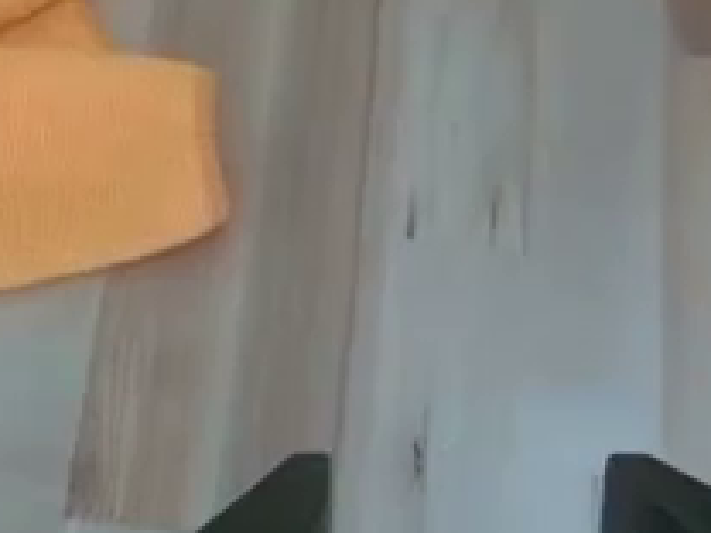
Prompt: What distance is pixel 210,404 from the camera at?
[A] 0.16 m
[B] 0.34 m
[C] 1.40 m
[D] 0.69 m
Response: B

Prompt: From this vantage point, how far off is pixel 244,486?
[A] 0.16 m
[B] 0.33 m
Response: B

Prompt: Tell me how far into the scene pixel 565,421 sits, measured from the camera.
[A] 0.34 m
[B] 0.61 m
[C] 1.09 m
[D] 0.19 m
Response: A

Prompt: Tell me the distance between pixel 565,421 and pixel 210,404.
[A] 0.07 m
[B] 0.11 m
Response: B

